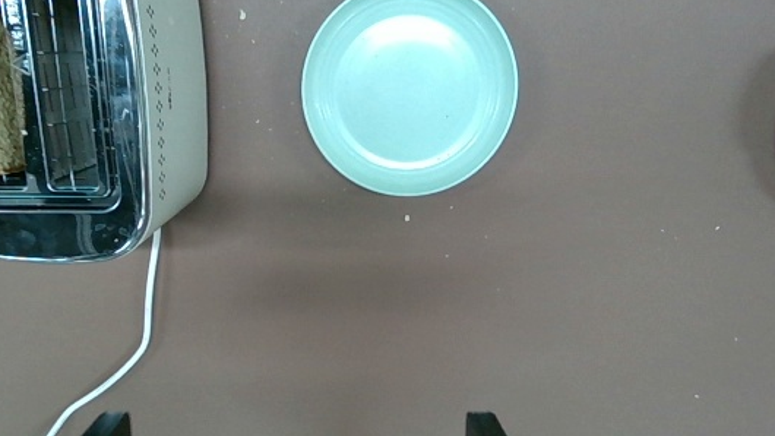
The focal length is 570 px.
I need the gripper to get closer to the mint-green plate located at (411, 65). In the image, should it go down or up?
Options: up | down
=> up
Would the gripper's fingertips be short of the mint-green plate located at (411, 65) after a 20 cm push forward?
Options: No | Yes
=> Yes
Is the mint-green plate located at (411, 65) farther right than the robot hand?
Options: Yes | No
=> Yes
